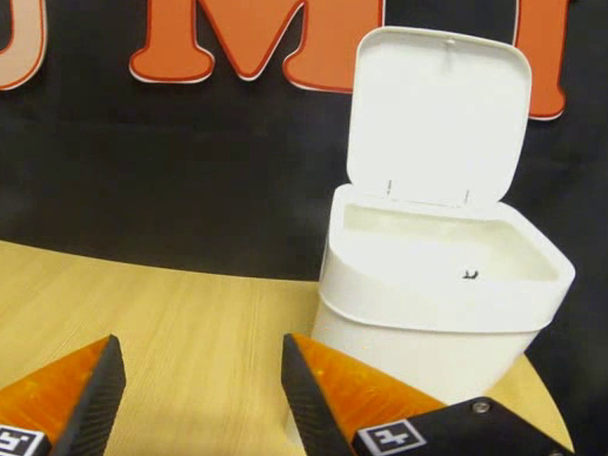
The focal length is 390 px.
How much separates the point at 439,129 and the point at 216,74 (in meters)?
0.263

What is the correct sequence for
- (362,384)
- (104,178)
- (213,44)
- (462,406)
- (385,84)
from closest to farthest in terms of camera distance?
(462,406)
(362,384)
(385,84)
(213,44)
(104,178)

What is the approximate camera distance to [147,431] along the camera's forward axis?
1.078ft

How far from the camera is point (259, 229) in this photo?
543 millimetres

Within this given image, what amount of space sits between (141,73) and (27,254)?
1.445 ft

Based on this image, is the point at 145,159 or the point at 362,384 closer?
the point at 362,384

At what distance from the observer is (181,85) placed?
0.406 metres

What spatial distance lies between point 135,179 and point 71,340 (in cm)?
28.2

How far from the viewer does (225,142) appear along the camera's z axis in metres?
0.456

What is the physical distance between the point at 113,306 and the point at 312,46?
1.625 feet

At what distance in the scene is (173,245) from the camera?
556 mm

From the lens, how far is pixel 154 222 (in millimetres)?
530

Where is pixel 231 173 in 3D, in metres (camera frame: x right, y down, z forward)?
(-0.095, -0.081, 0.484)

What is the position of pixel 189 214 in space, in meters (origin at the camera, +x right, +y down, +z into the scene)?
(-0.162, -0.021, 0.522)

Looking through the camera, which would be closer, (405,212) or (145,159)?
(405,212)

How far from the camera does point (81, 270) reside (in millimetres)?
551

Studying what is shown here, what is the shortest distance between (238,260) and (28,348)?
0.348 m

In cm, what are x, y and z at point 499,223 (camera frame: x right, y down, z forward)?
(21.2, 0.3, 36.6)

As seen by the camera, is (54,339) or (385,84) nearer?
(385,84)

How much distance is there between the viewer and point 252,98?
42.5cm

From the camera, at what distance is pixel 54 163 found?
17.99 inches

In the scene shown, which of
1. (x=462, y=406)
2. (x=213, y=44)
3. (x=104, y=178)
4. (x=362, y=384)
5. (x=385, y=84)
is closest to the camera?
(x=462, y=406)

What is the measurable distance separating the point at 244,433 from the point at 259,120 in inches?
16.25
